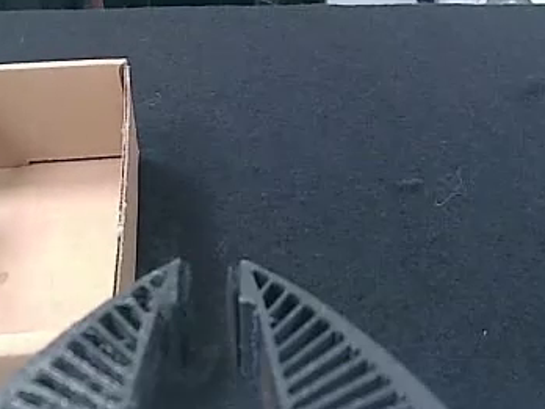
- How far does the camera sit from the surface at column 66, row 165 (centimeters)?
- It's 31.6 cm away.
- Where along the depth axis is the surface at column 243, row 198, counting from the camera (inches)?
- 11.4 in or so.
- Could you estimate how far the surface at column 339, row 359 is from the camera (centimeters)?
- Close to 10.3 cm.
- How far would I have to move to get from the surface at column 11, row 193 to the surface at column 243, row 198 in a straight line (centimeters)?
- About 10.3 cm apart.
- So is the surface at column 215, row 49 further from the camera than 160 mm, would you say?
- Yes
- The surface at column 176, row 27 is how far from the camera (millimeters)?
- It's roughly 385 mm from the lens.
